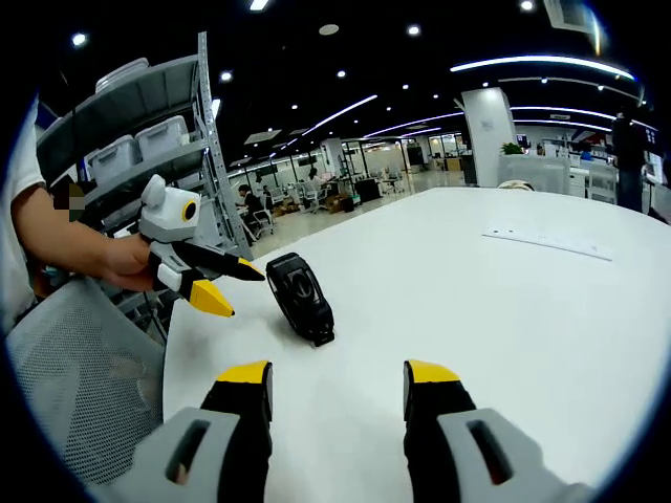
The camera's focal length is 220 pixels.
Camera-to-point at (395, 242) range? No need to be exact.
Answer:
Approximately 0.4 m
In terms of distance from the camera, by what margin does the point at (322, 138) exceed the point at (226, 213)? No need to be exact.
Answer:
Approximately 4.4 m
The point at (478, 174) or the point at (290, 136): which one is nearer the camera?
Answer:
The point at (478, 174)
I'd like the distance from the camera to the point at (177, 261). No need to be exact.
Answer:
Approximately 0.2 m
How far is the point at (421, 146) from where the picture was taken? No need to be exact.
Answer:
Approximately 5.1 m
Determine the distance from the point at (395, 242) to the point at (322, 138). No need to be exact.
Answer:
Approximately 5.8 m
